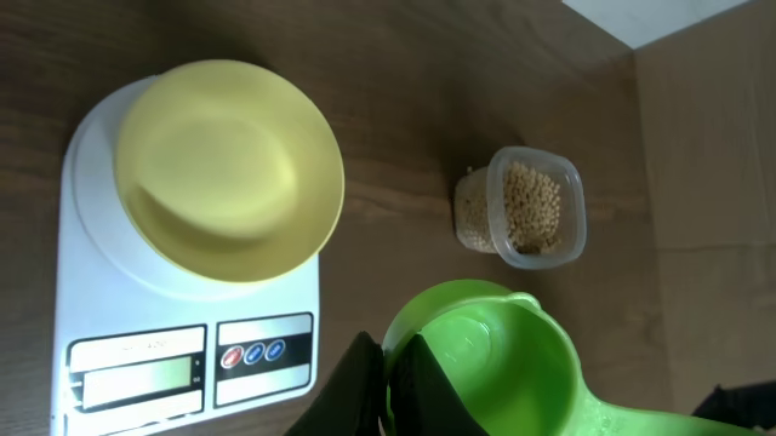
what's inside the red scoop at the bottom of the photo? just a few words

the scoop is green, and it's empty

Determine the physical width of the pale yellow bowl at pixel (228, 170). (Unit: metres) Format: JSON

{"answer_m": 0.118}

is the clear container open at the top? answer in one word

yes

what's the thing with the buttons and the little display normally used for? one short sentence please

it's used for weighing things, like ingredients.

